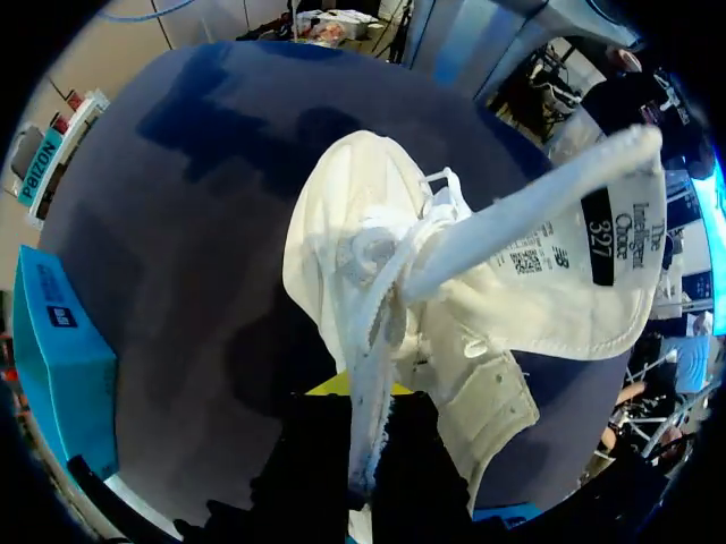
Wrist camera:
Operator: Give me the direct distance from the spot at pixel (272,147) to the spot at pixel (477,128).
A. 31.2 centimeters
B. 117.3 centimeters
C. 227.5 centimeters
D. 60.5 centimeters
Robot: A
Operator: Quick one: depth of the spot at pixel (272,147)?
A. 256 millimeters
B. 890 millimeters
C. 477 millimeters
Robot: A
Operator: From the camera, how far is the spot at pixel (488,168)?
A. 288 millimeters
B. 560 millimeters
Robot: A
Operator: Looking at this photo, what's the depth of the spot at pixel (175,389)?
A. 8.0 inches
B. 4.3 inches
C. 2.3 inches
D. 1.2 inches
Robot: A
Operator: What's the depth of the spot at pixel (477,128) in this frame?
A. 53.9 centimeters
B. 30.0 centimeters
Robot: B
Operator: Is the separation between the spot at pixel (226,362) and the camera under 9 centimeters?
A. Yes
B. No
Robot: B
